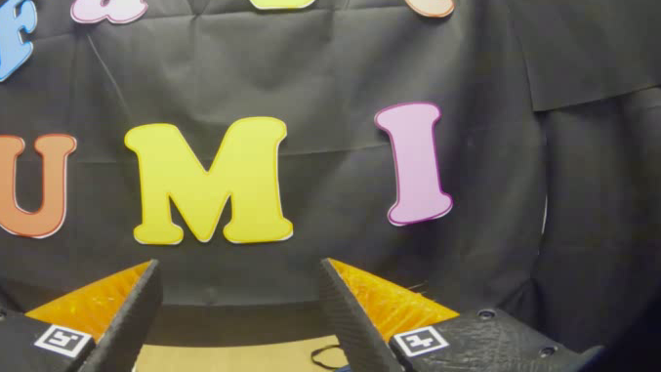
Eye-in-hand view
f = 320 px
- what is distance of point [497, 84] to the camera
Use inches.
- The depth is 28 inches.
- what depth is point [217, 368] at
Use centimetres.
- 59 centimetres or so.
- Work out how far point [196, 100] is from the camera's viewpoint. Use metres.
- Approximately 0.56 metres.
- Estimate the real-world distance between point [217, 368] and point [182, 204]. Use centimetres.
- That's roughly 46 centimetres.
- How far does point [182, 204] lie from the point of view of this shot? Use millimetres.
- 586 millimetres from the camera.
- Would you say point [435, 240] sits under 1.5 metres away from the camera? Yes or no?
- Yes.
